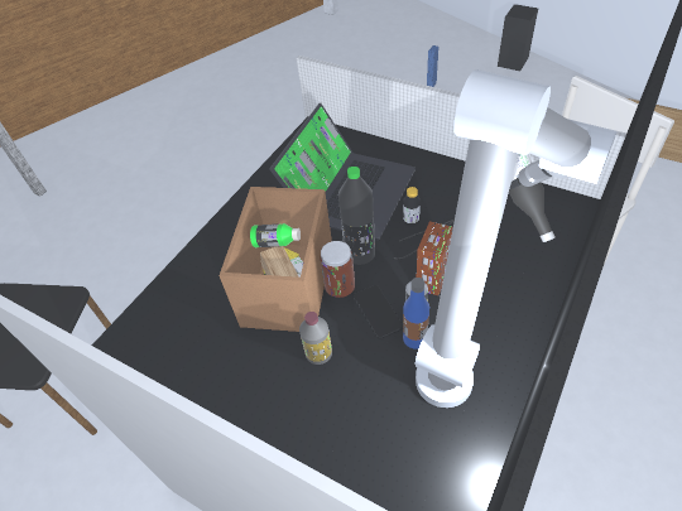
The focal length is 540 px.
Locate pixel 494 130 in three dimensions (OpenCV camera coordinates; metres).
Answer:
(0.219, -0.178, 0.773)

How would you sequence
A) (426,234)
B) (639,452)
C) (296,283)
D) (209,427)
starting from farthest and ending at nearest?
(639,452)
(426,234)
(296,283)
(209,427)

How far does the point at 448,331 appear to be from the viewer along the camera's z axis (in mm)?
1081

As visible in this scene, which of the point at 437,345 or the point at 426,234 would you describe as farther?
the point at 426,234

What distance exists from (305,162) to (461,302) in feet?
2.618

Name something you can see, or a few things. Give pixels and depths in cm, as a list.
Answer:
- jar (337, 269): 136.2 cm
- box (433, 255): 132.4 cm
- bottle (358, 217): 138.3 cm

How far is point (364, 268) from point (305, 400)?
417 millimetres

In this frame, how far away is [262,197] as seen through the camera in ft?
4.778

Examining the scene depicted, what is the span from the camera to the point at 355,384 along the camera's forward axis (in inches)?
50.99

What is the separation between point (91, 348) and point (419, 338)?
0.719 m

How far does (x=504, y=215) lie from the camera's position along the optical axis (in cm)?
160.7

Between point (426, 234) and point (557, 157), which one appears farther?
point (426, 234)

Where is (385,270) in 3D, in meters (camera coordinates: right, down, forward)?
(0.124, 0.042, 1.508)

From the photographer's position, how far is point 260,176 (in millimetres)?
1804

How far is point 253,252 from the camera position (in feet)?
4.808

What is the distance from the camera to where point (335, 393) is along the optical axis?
1.285m

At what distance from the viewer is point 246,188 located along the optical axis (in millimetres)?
1770

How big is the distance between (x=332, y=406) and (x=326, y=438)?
0.075 m
